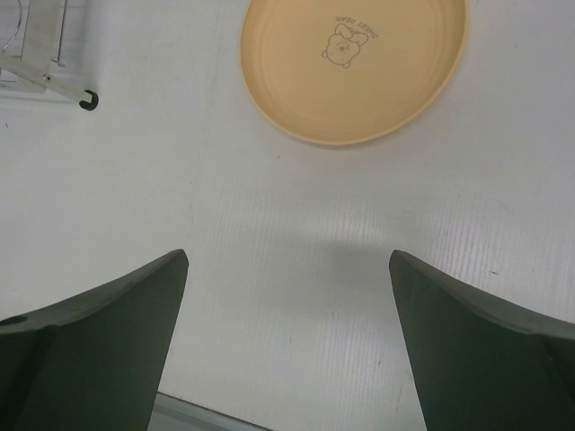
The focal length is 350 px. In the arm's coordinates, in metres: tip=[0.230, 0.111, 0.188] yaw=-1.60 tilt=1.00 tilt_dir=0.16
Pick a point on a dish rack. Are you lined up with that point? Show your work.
Dish rack: pixel (34, 26)
Spot straight below the gripper: (343, 256)
Gap right in the picture ≈ -0.296 m
Gap up in the picture ≈ 0.231 m
Picture right, in the arm's axes = (cos(yaw), sin(yaw)) = (cos(-1.60), sin(-1.60)) = (-0.029, -1.000)
Picture up, in the arm's axes = (-sin(yaw), cos(yaw)) = (1.000, -0.029)
Move = gap right * picture right + gap up * picture up = -0.296 * (-0.029, -1.000) + 0.231 * (1.000, -0.029) = (0.240, 0.289) m
New position = tip + move = (0.230, 0.111) + (0.240, 0.289) = (0.470, 0.400) m
Length of the move = sqrt(0.240^2 + 0.289^2) = 0.376 m
Lined up (within 0.02 m)? 0.376 >= 0.02, so no
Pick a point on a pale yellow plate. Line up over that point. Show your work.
Pale yellow plate: pixel (338, 72)
Spot straight below the gripper: (343, 256)
Gap right in the picture ≈ -0.001 m
Gap up in the picture ≈ 0.171 m
Picture right, in the arm's axes = (cos(yaw), sin(yaw)) = (cos(-1.60), sin(-1.60)) = (-0.029, -1.000)
Picture up, in the arm's axes = (-sin(yaw), cos(yaw)) = (1.000, -0.029)
Move = gap right * picture right + gap up * picture up = -0.001 * (-0.029, -1.000) + 0.171 * (1.000, -0.029) = (0.171, -0.004) m
New position = tip + move = (0.230, 0.111) + (0.171, -0.004) = (0.401, 0.107) m
Length of the move = sqrt(0.171^2 + (-0.004)^2) = 0.171 m
Already lined up (within 0.02 m)? 0.171 >= 0.02, so no
